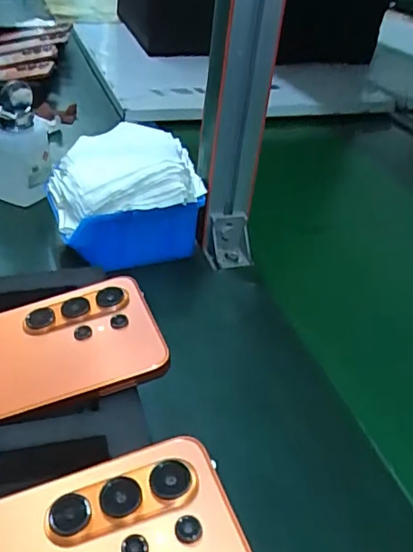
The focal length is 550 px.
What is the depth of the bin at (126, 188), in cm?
52.3
